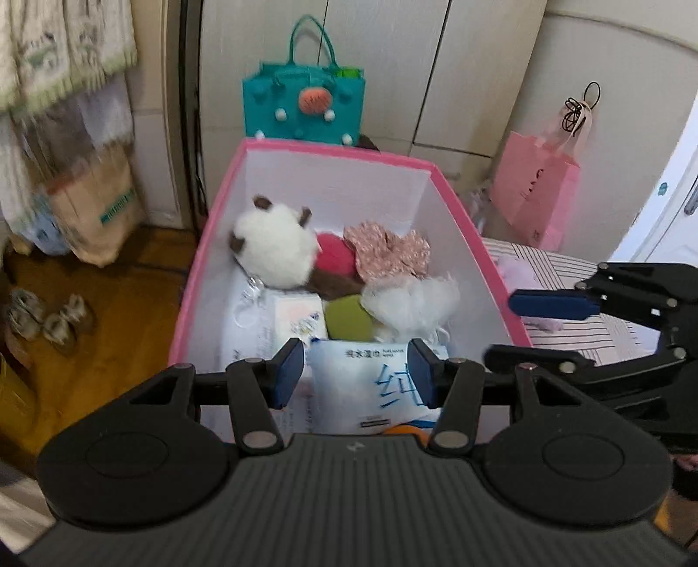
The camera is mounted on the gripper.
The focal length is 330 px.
1. Does the white plush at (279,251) come in wider than 0.11m? (yes/no)
No
2. If you start at the teal bag at (311,103) and move toward the white plush in the picture, do you go down or up?
Down
3. The white plush is the goal; which way does the teal bag at (311,103) move relative to the camera: farther or closer?
Closer
